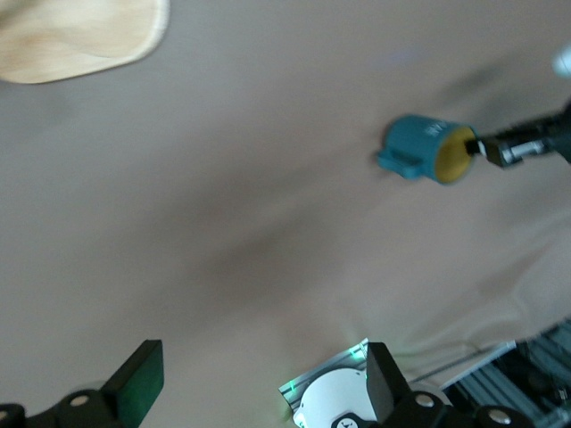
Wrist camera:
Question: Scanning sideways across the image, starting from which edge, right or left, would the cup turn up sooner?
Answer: right

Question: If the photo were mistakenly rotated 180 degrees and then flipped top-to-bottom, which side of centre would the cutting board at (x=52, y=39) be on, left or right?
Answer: right

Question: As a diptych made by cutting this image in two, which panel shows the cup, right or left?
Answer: right

